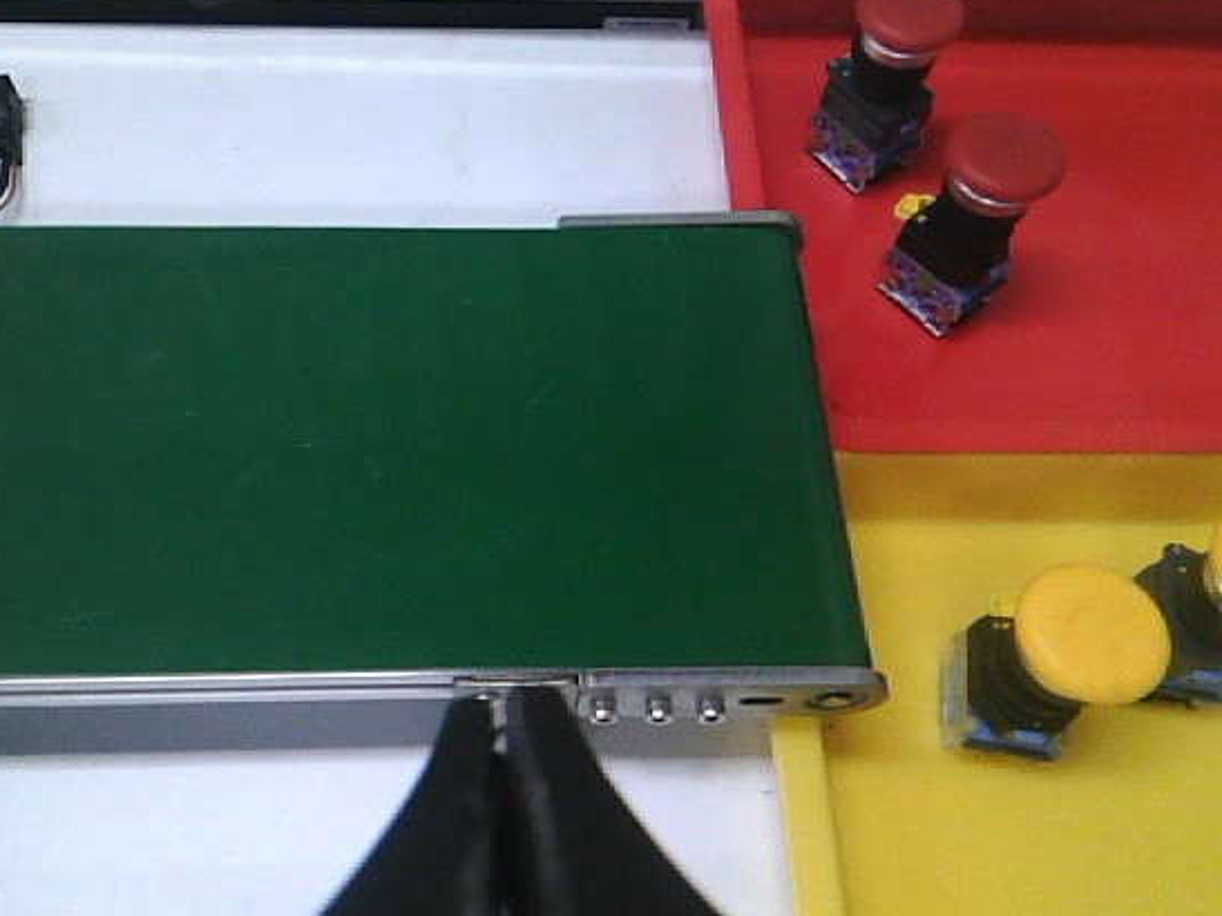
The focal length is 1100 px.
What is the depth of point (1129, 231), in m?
0.440
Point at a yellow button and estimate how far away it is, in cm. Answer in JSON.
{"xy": [1095, 644], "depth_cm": 28.1}
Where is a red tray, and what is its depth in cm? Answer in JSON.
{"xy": [1095, 354], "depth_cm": 41.2}
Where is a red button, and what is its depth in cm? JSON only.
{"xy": [1006, 157], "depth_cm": 35.7}
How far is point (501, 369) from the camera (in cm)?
32.8
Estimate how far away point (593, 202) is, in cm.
45.3
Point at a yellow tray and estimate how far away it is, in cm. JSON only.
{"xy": [990, 897], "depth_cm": 32.3}
